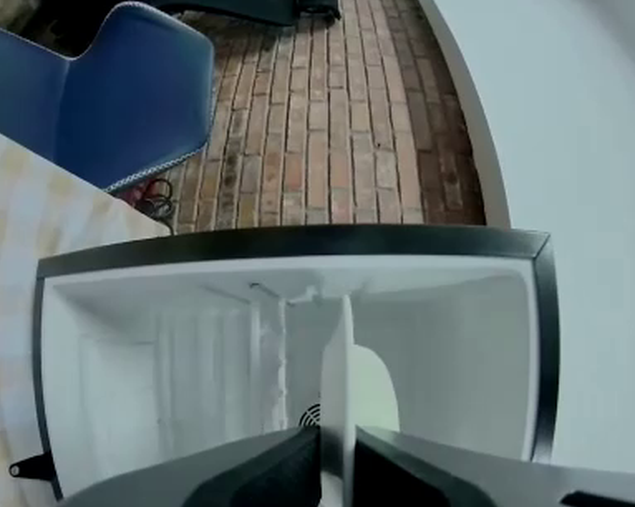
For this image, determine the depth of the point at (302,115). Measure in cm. approximately 71.0 centimetres
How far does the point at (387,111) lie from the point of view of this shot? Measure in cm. approximately 69.0 centimetres
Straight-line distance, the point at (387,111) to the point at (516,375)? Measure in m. approximately 0.752 metres
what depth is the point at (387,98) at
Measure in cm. approximately 70.5 centimetres
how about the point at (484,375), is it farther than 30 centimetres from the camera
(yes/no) no
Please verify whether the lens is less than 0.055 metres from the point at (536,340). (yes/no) no
